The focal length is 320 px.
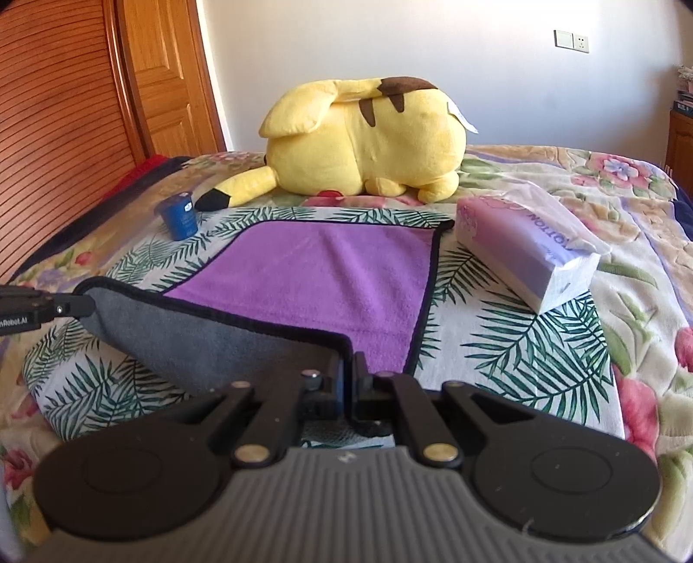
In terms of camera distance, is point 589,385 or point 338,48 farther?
point 338,48

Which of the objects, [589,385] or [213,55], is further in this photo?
[213,55]

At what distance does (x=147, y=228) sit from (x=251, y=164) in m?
0.359

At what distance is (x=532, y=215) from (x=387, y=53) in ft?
4.361

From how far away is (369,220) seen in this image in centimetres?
43.2

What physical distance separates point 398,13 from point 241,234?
4.349ft

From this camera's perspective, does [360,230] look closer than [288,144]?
Yes

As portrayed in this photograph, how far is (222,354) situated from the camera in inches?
6.19

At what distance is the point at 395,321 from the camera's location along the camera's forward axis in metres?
0.267

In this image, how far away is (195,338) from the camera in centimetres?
16.2

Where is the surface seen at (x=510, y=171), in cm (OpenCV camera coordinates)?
(33.6, -23.4, 57.8)

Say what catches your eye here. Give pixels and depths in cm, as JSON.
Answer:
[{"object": "floral quilt", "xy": [607, 186], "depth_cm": 49.3}]

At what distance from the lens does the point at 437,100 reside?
17.86 inches

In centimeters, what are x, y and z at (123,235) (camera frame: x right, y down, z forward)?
(-46.3, -10.0, 53.7)

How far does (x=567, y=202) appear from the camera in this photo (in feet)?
1.478

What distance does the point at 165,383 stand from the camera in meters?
0.240

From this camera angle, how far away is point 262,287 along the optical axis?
330 millimetres

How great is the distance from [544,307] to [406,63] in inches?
54.21
